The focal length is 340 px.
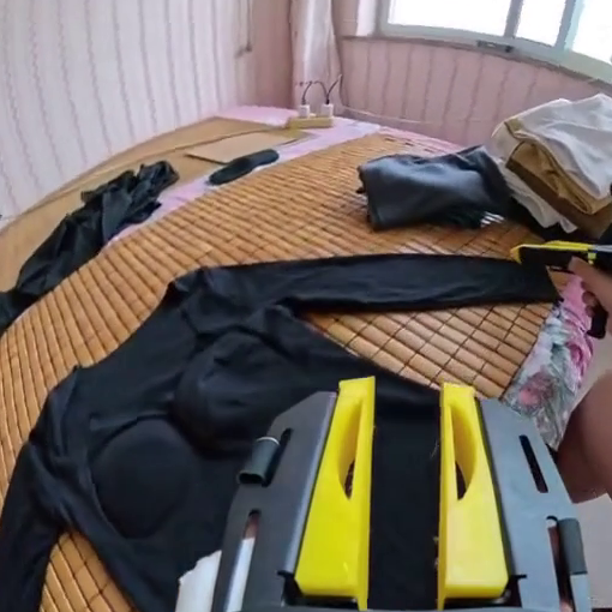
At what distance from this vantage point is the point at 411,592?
0.222m

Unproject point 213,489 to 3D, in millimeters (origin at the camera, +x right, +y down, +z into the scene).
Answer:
(-110, 186, 329)

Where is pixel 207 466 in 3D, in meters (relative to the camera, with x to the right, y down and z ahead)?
(-0.119, 0.169, 0.350)

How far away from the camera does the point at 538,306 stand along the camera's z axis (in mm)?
466

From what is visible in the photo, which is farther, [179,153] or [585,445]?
[179,153]

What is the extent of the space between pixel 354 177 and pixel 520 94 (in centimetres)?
110.1

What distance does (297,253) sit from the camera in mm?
640

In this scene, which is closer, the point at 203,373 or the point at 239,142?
the point at 203,373

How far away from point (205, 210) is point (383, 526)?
789mm

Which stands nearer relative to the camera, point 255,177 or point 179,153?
point 255,177

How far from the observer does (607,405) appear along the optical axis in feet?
0.959

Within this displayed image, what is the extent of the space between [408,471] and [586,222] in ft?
1.819

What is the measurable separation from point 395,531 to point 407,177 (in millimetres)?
645

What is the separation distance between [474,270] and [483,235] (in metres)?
0.143

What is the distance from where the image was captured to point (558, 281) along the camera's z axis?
511 millimetres

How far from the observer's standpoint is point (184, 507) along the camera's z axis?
315 millimetres

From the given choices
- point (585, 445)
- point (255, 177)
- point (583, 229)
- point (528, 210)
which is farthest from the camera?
point (255, 177)

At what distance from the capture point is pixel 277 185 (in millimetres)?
899

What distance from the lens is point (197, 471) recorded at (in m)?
0.346

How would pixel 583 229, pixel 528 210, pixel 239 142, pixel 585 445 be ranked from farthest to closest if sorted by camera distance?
1. pixel 239 142
2. pixel 528 210
3. pixel 583 229
4. pixel 585 445

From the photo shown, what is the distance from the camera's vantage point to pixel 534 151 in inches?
21.11

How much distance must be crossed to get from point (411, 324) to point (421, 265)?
0.474 ft

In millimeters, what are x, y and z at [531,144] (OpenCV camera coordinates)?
(408, -347, 539)
